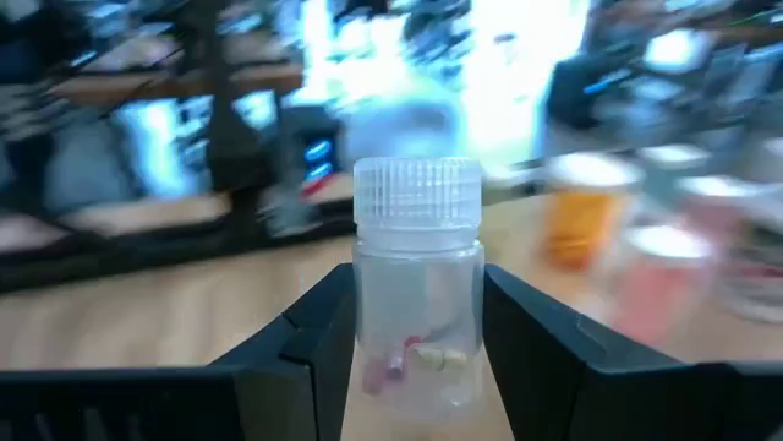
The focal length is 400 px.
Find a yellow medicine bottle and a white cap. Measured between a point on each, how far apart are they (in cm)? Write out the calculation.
Yellow medicine bottle: at (593, 181), depth ≈ 22.7 cm
White cap: at (417, 194), depth ≈ 8.8 cm
Offset across the image ≈ 11.2 cm
Depth offset = 22.7 - 8.8 = 13.9 cm
Total distance = sqrt(offset across the image^2 + depth offset^2) = sqrt(11.2^2 + 13.9^2) = 17.9 cm
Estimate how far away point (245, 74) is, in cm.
137.4
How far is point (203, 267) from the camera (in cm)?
48.4
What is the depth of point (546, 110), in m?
3.402
